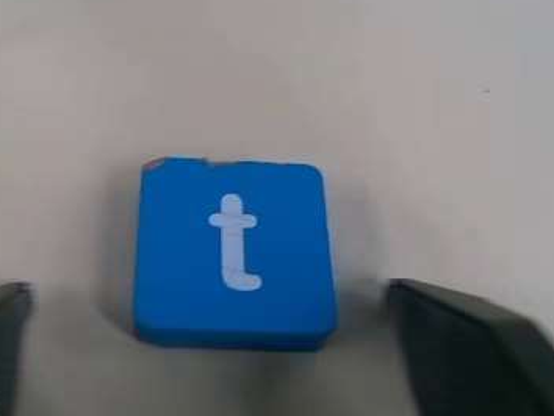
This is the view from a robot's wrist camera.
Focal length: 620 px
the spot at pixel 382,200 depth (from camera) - 4.8 in.
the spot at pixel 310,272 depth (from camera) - 4.0 in.
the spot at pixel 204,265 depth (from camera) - 3.9 in.
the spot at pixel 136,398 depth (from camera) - 3.7 in.
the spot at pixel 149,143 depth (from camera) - 4.7 in.
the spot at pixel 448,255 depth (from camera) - 4.7 in.
